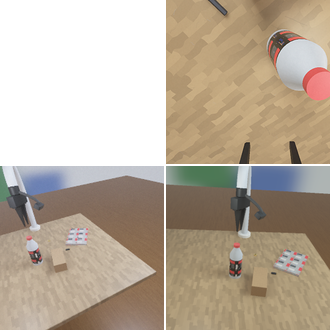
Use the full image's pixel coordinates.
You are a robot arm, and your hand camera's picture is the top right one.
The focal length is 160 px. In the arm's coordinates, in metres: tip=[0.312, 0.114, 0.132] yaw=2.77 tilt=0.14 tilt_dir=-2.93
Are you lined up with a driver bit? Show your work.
Driver bit: pixel (218, 6)
Going straight down, the gripper lands at: (254, 62)
Error right in the picture ~ -0.052 m
Error up in the picture ~ 0.095 m
Picture right, in the arm's axes = (cos(yaw), sin(yaw)) = (cos(2.77), sin(2.77)) = (-0.932, 0.363)
Picture up, in the arm's axes = (-sin(yaw), cos(yaw)) = (-0.363, -0.932)
Move = error right * picture right + error up * picture up = -0.052 * (-0.932, 0.363) + 0.095 * (-0.363, -0.932) = (0.014, -0.107) m
Target = tip + move = (0.312, 0.114) + (0.014, -0.107) = (0.326, 0.007) m
Length of the move = sqrt(0.014**2 + (-0.107)**2) = 0.108 m
Lined up (within 0.02 m)? 0.108 >= 0.02, so no
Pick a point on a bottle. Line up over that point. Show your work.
Bottle: pixel (301, 64)
Going straight down, the gripper lands at: (254, 62)
Error right in the picture ~ 0.045 m
Error up in the picture ~ 0.040 m
Picture right, in the arm's axes = (cos(yaw), sin(yaw)) = (cos(2.77), sin(2.77)) = (-0.932, 0.363)
Picture up, in the arm's axes = (-sin(yaw), cos(yaw)) = (-0.363, -0.932)
Move = error right * picture right + error up * picture up = 0.045 * (-0.932, 0.363) + 0.040 * (-0.363, -0.932) = (-0.056, -0.021) m
Target = tip + move = (0.312, 0.114) + (-0.056, -0.021) = (0.256, 0.093) m
Length of the move = sqrt((-0.056)**2 + (-0.021)**2) = 0.060 m
Already lined up (within 0.02 m)? 0.060 >= 0.02, so no
